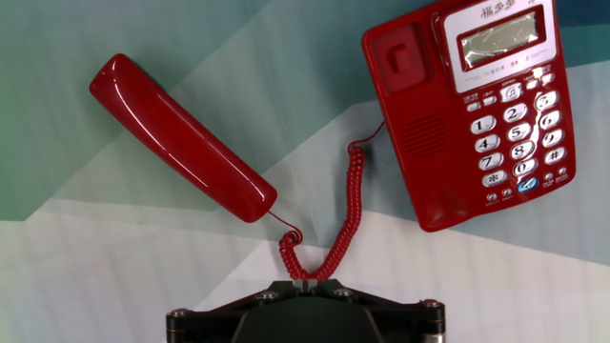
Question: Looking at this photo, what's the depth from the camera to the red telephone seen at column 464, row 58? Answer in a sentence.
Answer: The depth of the red telephone seen at column 464, row 58 is 36.3 centimeters.

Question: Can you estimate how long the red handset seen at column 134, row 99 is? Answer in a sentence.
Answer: The estimate for the length of the red handset seen at column 134, row 99 is 19.5 centimeters.

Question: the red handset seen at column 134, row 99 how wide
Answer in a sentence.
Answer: For the red handset seen at column 134, row 99, the width is 4.8 centimeters.

